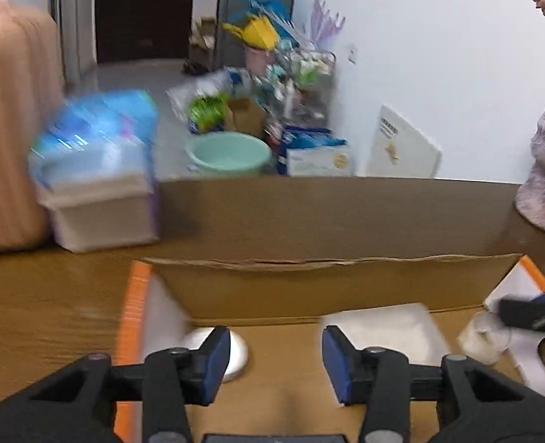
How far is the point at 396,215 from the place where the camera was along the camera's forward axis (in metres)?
0.441

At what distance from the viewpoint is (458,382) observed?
0.078 m

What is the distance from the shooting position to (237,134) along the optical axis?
2.017m

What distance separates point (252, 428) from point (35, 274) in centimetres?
24.9

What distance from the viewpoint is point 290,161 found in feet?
5.307

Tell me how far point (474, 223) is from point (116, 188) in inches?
17.20

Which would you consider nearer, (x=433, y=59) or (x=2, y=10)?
(x=2, y=10)

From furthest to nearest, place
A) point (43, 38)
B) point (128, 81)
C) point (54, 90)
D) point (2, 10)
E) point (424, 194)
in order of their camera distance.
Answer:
1. point (128, 81)
2. point (424, 194)
3. point (54, 90)
4. point (43, 38)
5. point (2, 10)

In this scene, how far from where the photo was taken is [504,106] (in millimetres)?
788

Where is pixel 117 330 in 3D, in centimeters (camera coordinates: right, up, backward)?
(-12.5, -8.5, -26.9)

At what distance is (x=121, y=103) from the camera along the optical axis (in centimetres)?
33.1

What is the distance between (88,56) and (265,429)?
446.2 centimetres

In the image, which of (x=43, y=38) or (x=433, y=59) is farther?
(x=433, y=59)

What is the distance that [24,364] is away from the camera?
226mm

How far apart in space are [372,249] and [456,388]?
0.316 metres

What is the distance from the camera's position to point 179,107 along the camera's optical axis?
2398 mm

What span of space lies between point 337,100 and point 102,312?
5.787 ft

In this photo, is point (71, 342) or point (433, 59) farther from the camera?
point (433, 59)

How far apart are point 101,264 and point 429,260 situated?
0.959ft

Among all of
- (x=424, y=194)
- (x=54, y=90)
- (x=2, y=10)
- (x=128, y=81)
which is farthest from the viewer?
(x=128, y=81)

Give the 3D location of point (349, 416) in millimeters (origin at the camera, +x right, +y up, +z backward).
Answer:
(54, -135, -228)

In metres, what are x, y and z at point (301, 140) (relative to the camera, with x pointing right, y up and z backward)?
(0.142, 0.397, -1.771)

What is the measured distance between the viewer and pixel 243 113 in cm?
215.1
